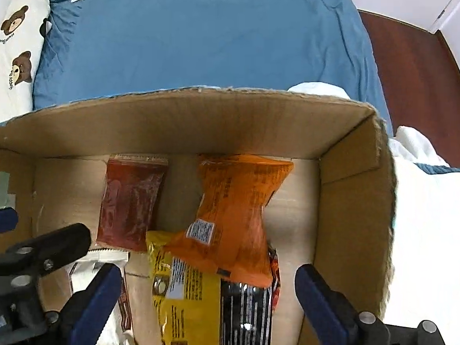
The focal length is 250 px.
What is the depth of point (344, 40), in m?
0.533
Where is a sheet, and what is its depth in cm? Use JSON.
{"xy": [201, 21], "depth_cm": 63.9}
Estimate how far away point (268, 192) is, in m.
0.175
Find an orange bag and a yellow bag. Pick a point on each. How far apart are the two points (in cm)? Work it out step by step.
Orange bag: at (232, 216), depth ≈ 16.4 cm
Yellow bag: at (185, 311), depth ≈ 17.4 cm
Offset in the image plane ≈ 8.1 cm
Depth offset = 17.4 - 16.4 = 1.0 cm
Total distance = √(offset in the image plane² + depth offset²) = √(8.1² + 1.0²) = 8.2 cm
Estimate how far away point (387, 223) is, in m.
0.094
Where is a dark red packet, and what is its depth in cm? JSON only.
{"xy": [131, 204], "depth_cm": 22.3}
